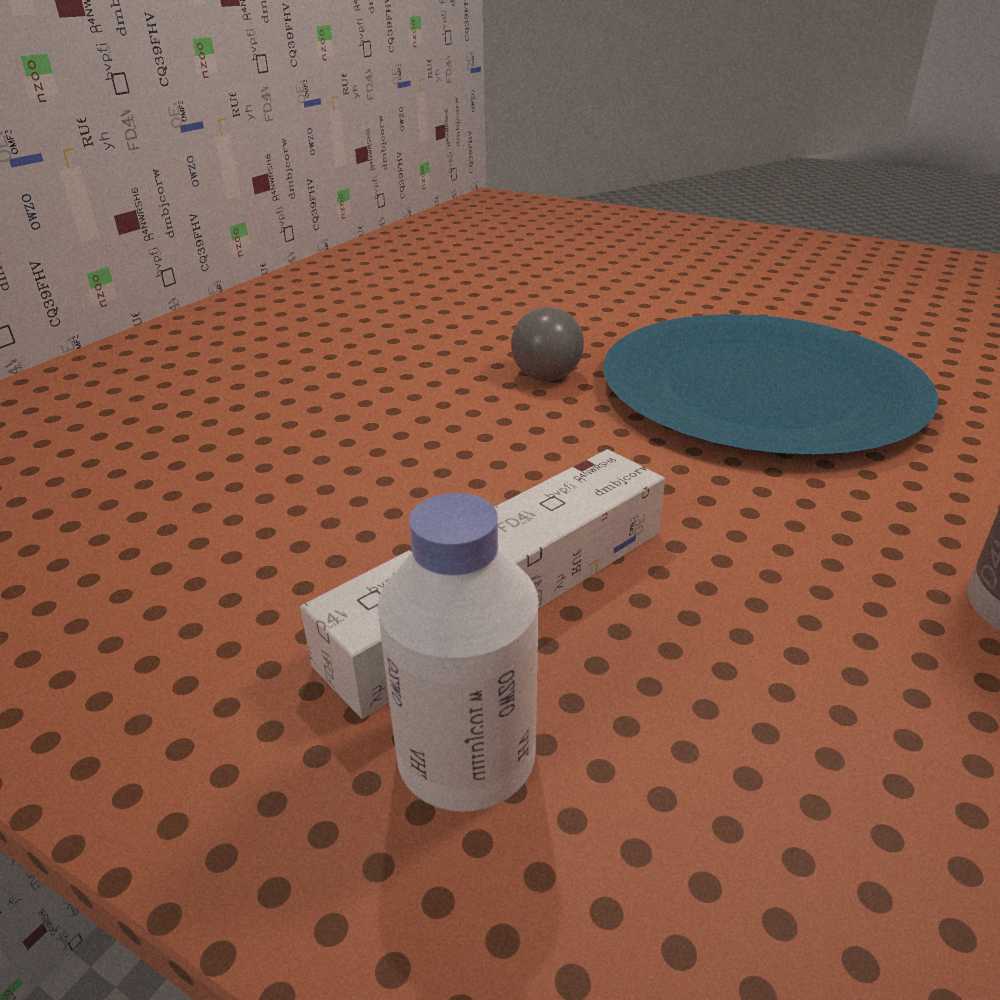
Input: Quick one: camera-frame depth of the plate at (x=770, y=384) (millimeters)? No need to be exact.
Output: 616mm
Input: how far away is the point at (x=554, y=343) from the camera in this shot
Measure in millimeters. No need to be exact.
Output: 597mm
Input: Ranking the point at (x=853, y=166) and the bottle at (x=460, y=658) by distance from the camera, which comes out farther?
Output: the point at (x=853, y=166)
